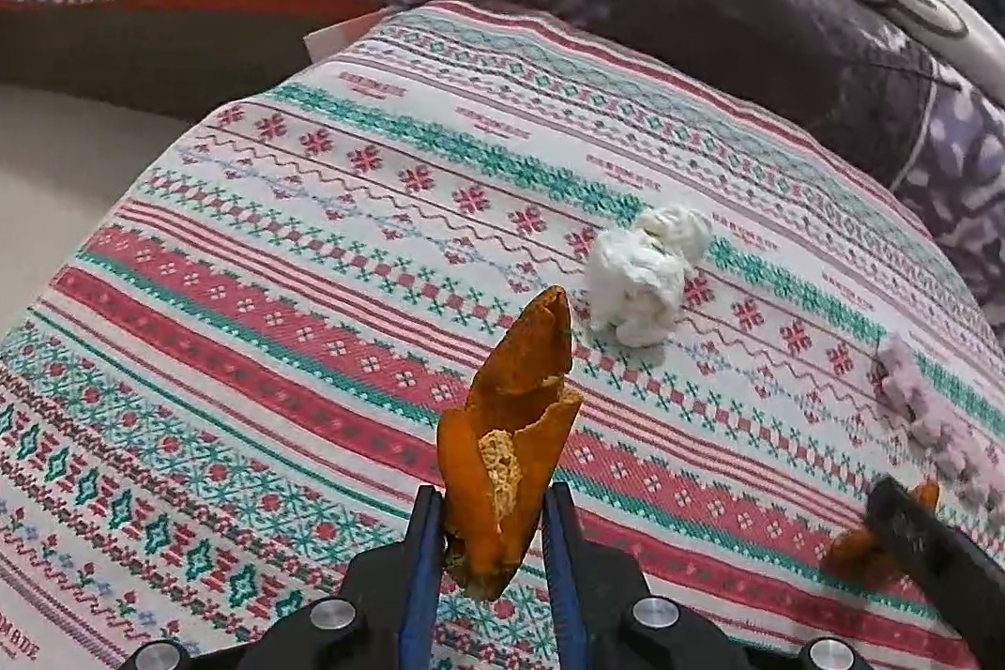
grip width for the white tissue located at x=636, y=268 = 4.1 cm
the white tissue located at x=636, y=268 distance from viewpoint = 22.1 cm
